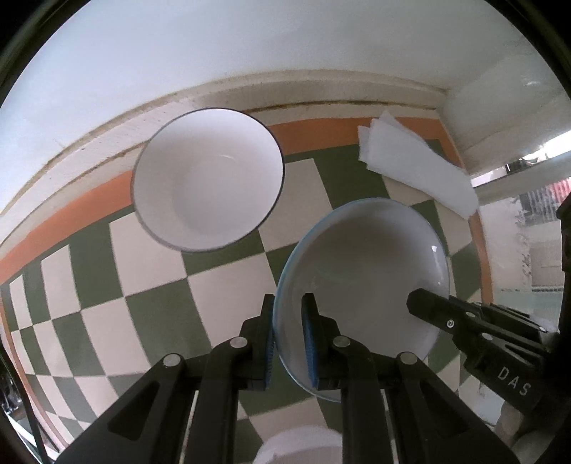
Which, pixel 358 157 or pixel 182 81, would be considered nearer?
pixel 182 81

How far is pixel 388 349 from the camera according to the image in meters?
0.127

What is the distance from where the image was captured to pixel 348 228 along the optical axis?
0.133 metres

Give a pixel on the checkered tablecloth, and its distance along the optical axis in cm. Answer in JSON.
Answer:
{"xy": [150, 314], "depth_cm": 17.4}

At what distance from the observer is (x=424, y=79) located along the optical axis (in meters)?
0.208

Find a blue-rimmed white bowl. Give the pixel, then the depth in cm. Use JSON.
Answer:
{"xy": [360, 271], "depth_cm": 14.4}

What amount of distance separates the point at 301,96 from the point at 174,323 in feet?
0.918

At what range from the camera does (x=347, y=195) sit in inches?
8.77

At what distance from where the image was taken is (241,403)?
0.178 meters

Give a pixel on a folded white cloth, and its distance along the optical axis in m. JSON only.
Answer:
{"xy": [414, 167], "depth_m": 0.231}

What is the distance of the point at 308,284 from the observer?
0.139 meters

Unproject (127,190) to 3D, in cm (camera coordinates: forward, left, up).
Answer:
(18.2, 17.0, 5.5)

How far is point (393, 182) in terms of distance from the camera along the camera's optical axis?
237 mm

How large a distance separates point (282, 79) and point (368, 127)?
4.95 inches

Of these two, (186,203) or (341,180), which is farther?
(341,180)

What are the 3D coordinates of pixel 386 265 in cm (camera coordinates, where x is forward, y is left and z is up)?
(14.1, -6.9, -1.6)

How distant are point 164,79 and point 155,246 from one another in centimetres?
16.0

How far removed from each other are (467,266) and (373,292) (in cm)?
23.8

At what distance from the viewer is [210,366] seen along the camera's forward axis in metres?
0.062

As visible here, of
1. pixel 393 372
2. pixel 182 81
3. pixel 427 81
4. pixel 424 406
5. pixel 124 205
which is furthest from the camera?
pixel 427 81
